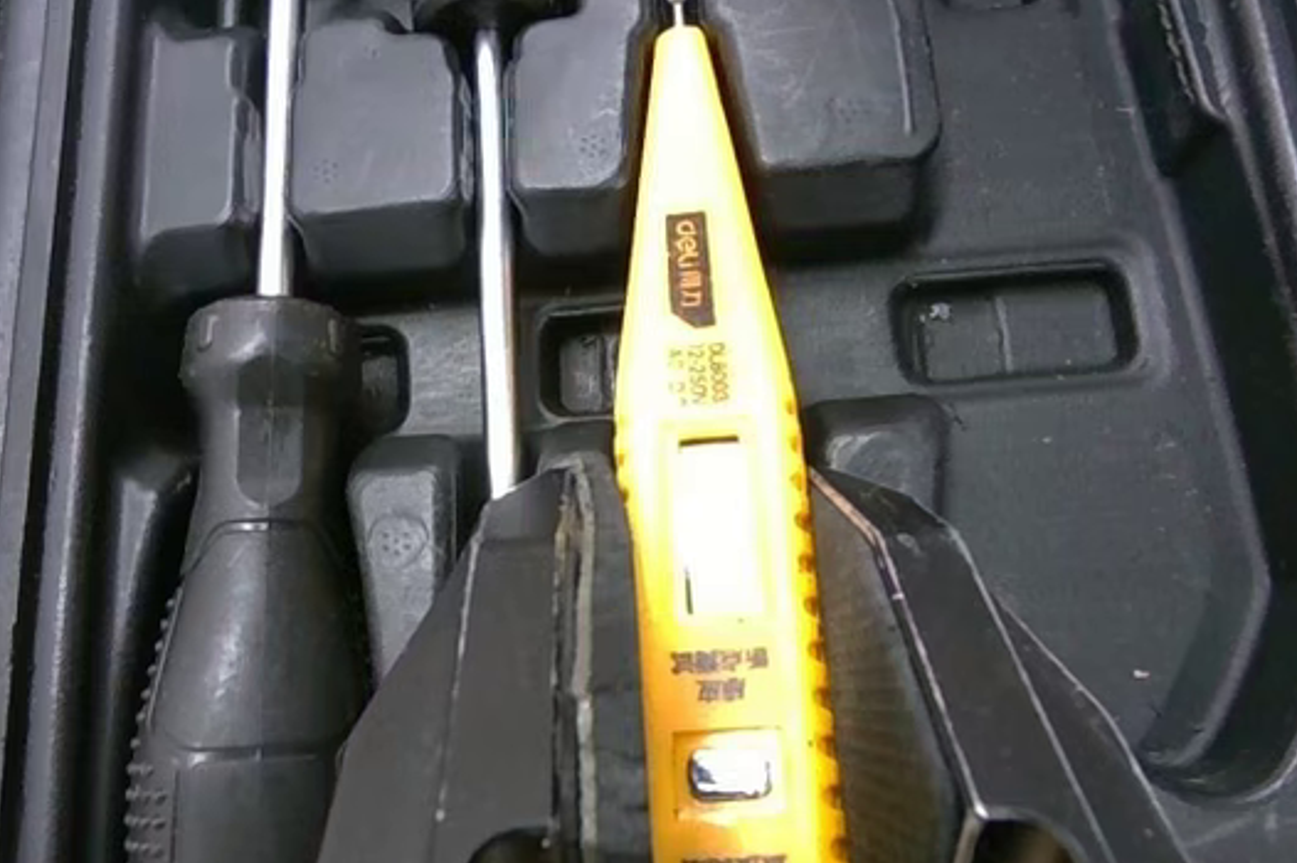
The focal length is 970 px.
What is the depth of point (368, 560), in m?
0.10
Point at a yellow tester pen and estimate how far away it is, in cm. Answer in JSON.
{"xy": [696, 304], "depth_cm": 9.7}
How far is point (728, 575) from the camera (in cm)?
8.8
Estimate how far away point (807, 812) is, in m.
0.08
